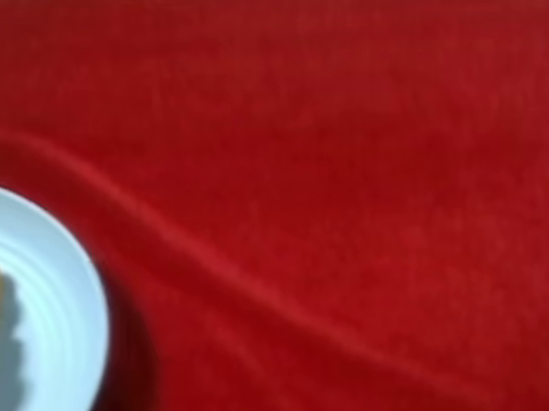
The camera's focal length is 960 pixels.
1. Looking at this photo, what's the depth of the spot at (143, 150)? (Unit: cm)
Roughly 55.6 centimeters from the viewpoint.
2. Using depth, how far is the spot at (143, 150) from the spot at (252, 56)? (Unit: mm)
The distance is about 109 millimeters.
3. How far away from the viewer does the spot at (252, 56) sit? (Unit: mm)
Roughly 619 millimeters from the viewpoint.
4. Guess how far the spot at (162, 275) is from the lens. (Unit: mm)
That's 491 millimeters.
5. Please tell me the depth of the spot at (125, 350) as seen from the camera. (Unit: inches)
18.1 inches, roughly.
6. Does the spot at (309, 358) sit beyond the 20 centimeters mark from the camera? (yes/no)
Yes.
